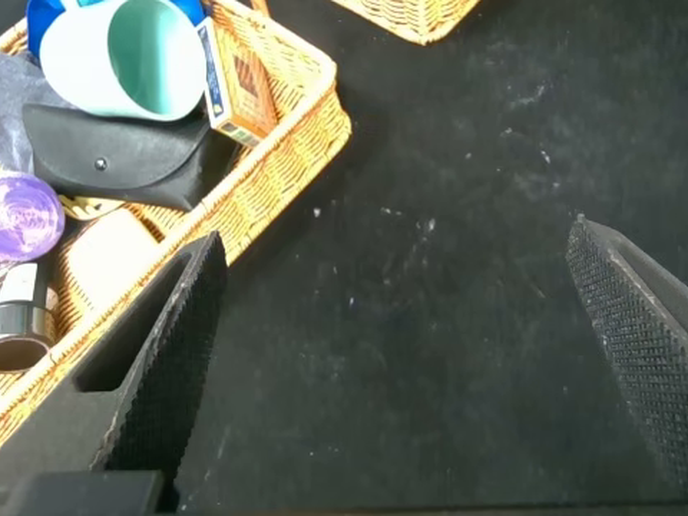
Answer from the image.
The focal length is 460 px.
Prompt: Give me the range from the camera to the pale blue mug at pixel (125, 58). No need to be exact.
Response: About 34 centimetres.

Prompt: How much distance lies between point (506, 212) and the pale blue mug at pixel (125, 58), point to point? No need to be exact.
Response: About 30 centimetres.

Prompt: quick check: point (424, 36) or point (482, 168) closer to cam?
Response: Point (482, 168).

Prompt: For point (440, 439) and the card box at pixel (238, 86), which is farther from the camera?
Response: The card box at pixel (238, 86).

